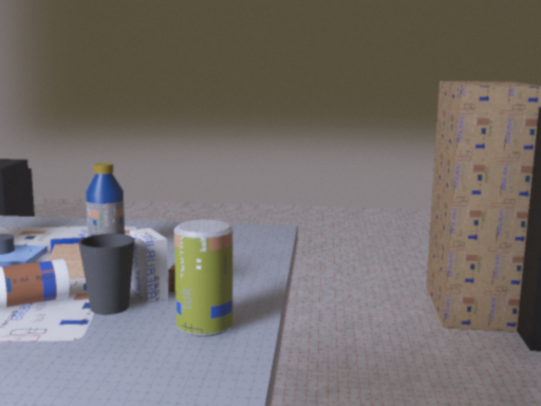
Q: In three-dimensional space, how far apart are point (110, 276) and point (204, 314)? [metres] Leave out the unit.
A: 0.134
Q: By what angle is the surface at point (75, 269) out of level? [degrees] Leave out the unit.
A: 90
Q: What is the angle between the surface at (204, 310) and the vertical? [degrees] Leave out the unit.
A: 0
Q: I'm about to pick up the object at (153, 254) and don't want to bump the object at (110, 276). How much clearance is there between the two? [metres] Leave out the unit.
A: 0.014
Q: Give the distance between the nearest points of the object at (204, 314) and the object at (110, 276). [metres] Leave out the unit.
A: 0.069
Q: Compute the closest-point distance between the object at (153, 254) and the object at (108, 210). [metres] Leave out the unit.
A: 0.160
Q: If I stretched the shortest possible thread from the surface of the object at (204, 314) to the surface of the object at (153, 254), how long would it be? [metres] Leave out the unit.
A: 0.071
